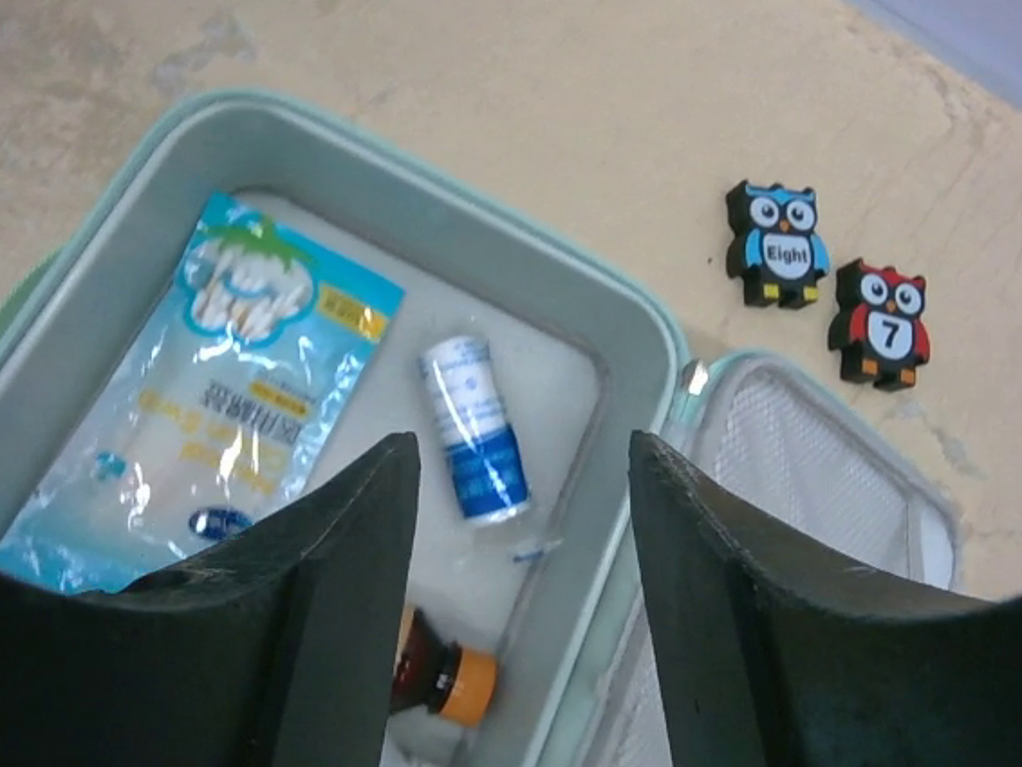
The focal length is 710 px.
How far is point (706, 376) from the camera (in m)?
0.282
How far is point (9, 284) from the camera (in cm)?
30.8
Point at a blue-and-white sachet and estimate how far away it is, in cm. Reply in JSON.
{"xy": [206, 390], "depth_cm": 29.5}
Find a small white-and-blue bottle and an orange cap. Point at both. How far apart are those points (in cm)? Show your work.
Small white-and-blue bottle: pixel (475, 428), depth ≈ 30.8 cm
Orange cap: pixel (468, 688), depth ≈ 27.8 cm
Offset across the image ≈ 9.9 cm
Depth offset = 30.8 − 27.8 = 3.0 cm
Total distance = √(offset across the image² + depth offset²) = √(9.9² + 3.0²) = 10.3 cm
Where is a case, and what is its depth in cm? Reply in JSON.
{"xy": [172, 154], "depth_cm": 26.0}
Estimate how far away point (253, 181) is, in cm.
32.1
